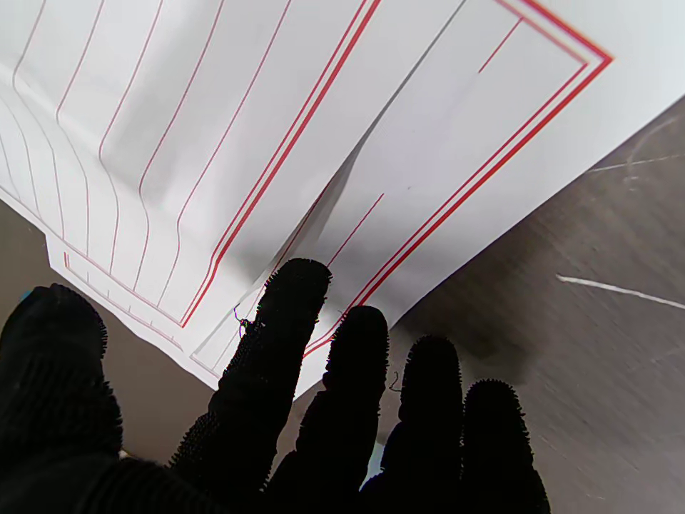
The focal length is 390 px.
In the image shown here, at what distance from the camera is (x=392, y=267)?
140 millimetres

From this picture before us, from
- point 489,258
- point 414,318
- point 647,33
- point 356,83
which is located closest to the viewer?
point 647,33

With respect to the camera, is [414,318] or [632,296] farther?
[414,318]

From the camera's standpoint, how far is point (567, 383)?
0.147 m

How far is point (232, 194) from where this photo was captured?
5.49 inches

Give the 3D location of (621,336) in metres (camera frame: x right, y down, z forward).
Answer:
(0.083, 0.024, 0.129)

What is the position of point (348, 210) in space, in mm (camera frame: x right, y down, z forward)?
(1, -15, 132)

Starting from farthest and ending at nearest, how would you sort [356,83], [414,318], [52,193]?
[52,193], [414,318], [356,83]

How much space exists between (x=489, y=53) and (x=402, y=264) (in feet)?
0.217

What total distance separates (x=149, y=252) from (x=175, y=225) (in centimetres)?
3.3

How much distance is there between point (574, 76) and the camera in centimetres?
9.3

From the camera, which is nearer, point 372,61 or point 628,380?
point 372,61

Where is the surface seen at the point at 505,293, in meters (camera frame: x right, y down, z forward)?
(0.051, 0.012, 0.133)

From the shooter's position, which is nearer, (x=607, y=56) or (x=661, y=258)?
(x=607, y=56)

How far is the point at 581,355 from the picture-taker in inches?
5.43

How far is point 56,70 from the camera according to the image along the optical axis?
0.125m

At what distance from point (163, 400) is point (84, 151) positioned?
22.3 centimetres

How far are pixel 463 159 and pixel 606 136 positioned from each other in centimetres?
3.0

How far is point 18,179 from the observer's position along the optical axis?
0.597 feet

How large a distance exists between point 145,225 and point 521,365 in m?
0.162

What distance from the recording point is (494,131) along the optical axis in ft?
0.342

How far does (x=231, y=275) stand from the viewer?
16.8 cm

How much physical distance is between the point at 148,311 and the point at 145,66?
0.146m
